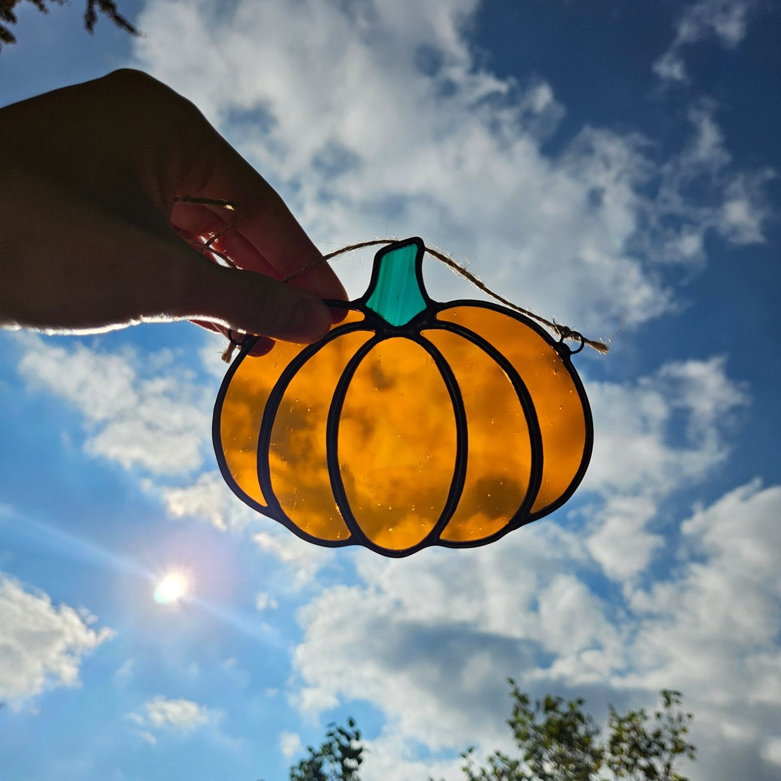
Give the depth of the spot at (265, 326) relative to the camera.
The spot at (265, 326) sits about 22.5 cm away.
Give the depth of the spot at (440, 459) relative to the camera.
The spot at (440, 459) sits about 25.8 cm away.
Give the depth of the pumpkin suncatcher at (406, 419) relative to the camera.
The pumpkin suncatcher at (406, 419) sits about 26.2 cm away.
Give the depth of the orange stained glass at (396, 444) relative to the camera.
The orange stained glass at (396, 444) sits about 25.9 cm away.
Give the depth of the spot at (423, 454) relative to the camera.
The spot at (423, 454) sits about 25.8 cm away.
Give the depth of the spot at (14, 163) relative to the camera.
The spot at (14, 163) sits about 18.5 cm away.
